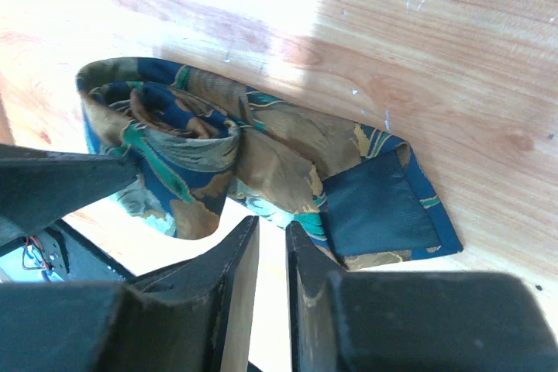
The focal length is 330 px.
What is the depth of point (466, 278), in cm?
3.4
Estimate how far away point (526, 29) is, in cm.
10.4
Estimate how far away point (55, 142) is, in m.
0.313
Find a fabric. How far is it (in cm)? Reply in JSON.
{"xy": [220, 141], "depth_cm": 15.2}
